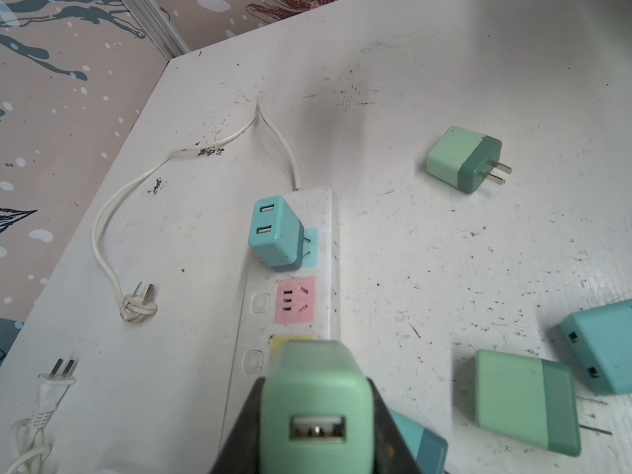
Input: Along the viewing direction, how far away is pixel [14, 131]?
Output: Approx. 41.2 centimeters.
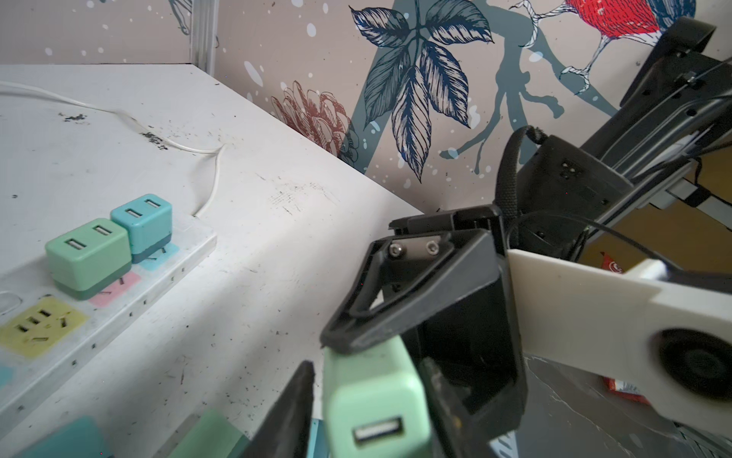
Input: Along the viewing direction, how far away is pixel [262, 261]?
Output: Approx. 33.5 centimeters.
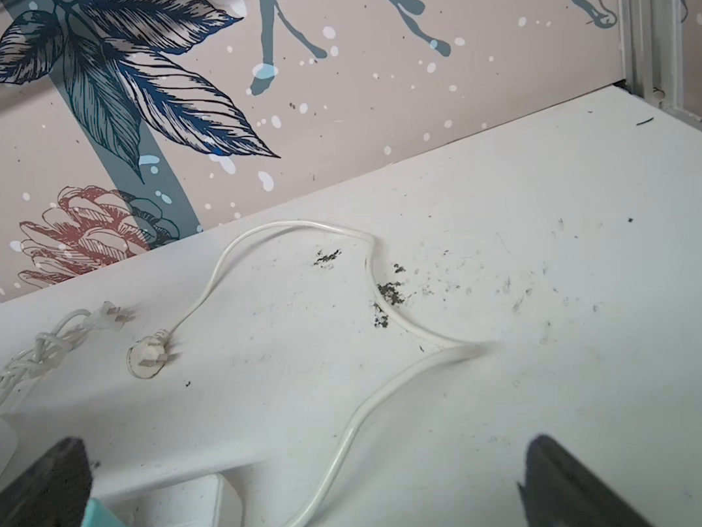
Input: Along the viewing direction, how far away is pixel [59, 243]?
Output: Approx. 60.6 centimeters.
